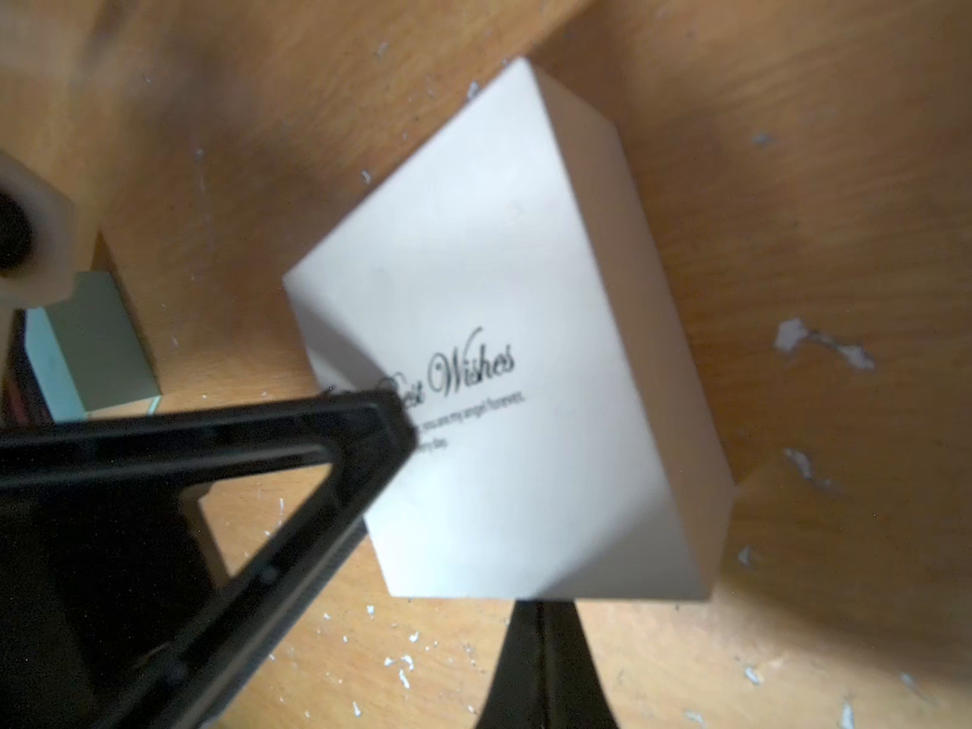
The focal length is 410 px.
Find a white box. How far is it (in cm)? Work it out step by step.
Pixel: (485, 284)
Edge pixels: (428, 142), (582, 597)
Apparent size = √((582 - 428)² + (597 - 142)²) = 480 px
True size ≈ 7.9 cm
Distance from the camera = focal length × true size / apparent size = 410 × 7.9 / 480 = 6.7 cm
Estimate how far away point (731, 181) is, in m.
0.077
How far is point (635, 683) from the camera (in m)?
0.111
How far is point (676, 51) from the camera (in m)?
0.078
